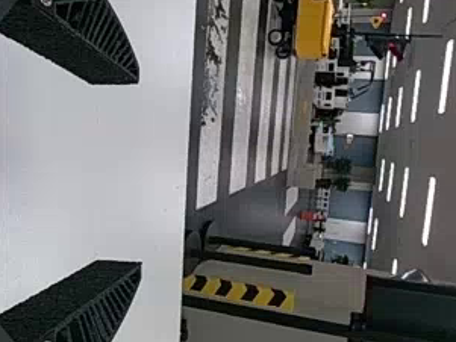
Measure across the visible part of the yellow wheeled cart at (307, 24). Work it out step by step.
Actual span ≈ 60.8 cm
Opposite edges: (281, 23), (331, 26)
Span in pixels = √((331 - 281)² + (26 - 23)²) = 50 px
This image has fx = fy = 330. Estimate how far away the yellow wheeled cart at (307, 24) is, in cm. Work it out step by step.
Distance from the camera = focal length × actual span / span in pixels = 330 × 60.8 / 50 = 401.3 cm
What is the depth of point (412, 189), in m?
7.337
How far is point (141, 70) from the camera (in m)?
0.408
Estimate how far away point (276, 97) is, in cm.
474.0
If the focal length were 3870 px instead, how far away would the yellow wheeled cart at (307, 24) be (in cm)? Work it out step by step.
Distance from the camera = focal length × actual span / span in pixels = 3870 × 60.8 / 50 = 4705.9 cm
